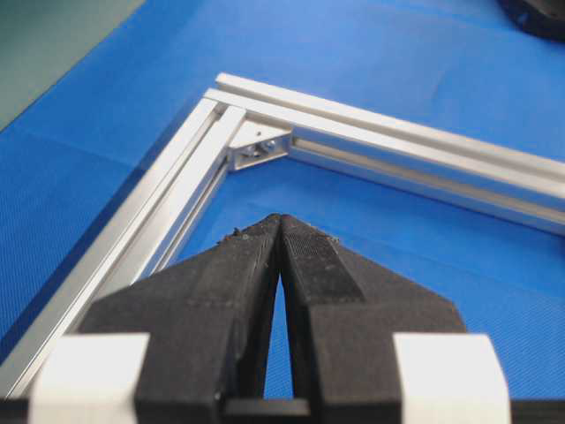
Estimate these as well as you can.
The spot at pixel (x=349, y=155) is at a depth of 33.7 cm.
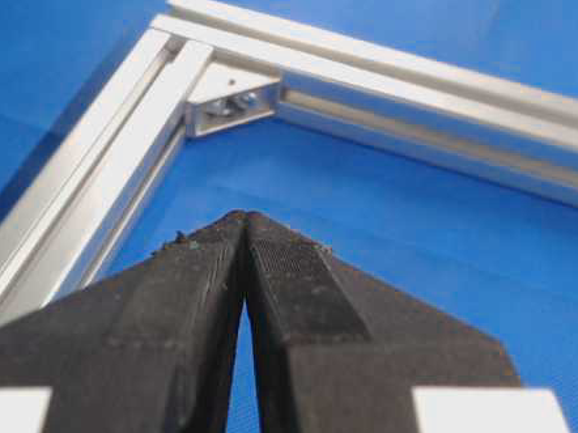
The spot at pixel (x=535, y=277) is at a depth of 30.6 cm.
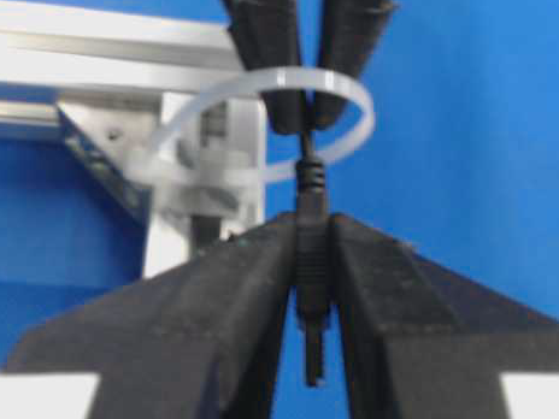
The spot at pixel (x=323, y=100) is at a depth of 16.7 cm.
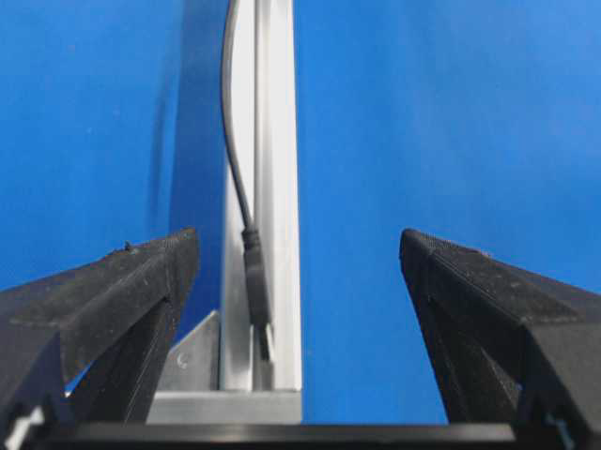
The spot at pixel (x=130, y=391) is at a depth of 11.7 cm.
